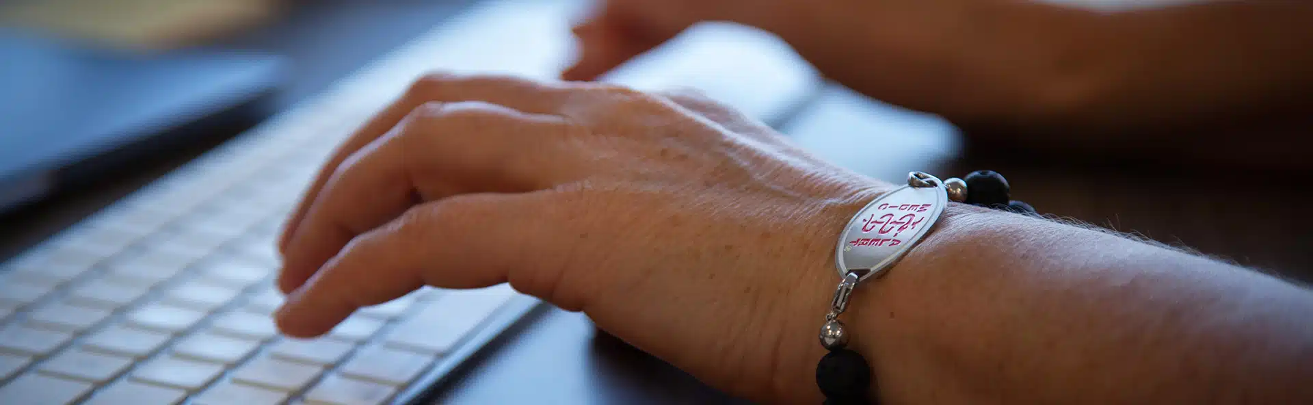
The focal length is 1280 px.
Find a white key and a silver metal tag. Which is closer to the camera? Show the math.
White key: at (448, 320), depth ~ 33.1 cm
Silver metal tag: at (890, 226), depth ~ 30.0 cm
Depths: 30.0 < 33.1
Closer to the camera: silver metal tag
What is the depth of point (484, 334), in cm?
32.6
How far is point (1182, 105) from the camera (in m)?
0.442
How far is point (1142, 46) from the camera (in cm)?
44.6
